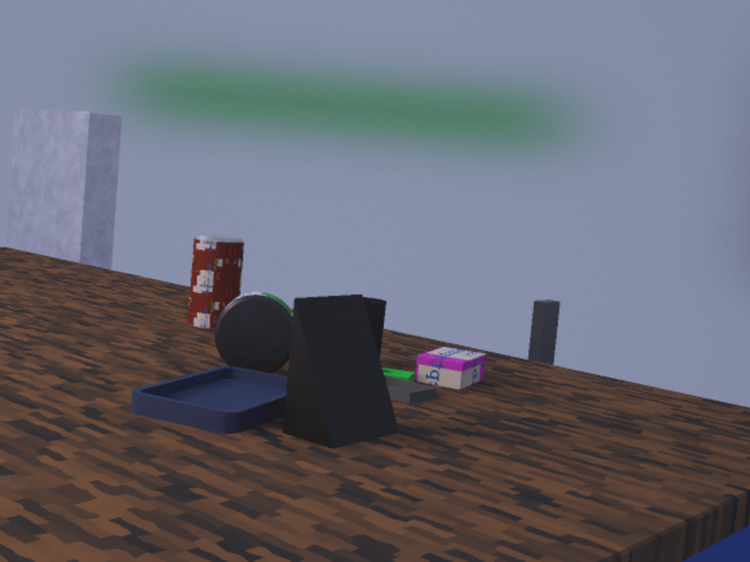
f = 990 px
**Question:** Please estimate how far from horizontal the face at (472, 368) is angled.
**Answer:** 89 deg.

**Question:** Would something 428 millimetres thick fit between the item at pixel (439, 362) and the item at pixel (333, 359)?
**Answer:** Nope.

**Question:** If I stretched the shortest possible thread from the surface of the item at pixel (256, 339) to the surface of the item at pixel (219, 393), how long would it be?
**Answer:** 43 millimetres.

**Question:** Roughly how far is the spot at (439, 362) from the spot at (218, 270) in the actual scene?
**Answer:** 347 millimetres.

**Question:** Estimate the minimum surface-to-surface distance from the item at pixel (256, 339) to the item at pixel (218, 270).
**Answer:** 223 millimetres.

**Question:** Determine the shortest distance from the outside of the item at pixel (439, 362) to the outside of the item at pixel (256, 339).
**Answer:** 132 millimetres.

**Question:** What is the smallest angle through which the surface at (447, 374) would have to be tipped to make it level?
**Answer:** 90 deg.

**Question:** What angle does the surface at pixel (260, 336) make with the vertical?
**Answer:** 0 deg.

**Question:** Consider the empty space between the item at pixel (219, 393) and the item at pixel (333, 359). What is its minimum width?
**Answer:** 26 millimetres.

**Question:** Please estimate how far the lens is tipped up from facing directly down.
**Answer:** 84 deg.

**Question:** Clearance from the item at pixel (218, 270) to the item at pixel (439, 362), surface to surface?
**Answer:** 296 millimetres.

